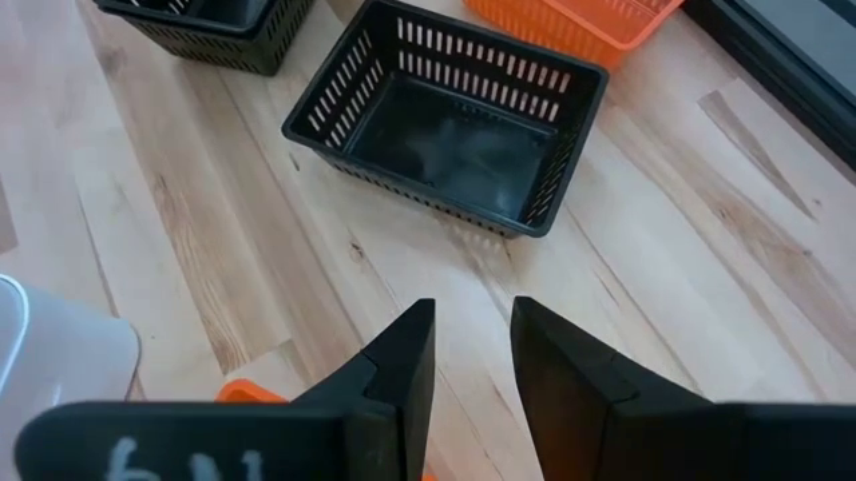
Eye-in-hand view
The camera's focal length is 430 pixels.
To line the gripper up with the black basket at [233, 34] in its own frame, it must move 84 mm up.
The picture puts the black basket at [233, 34] at a depth of 262 mm.
The arm's lateral step to align the jaws with the black basket at [233, 34] is 134 mm left.
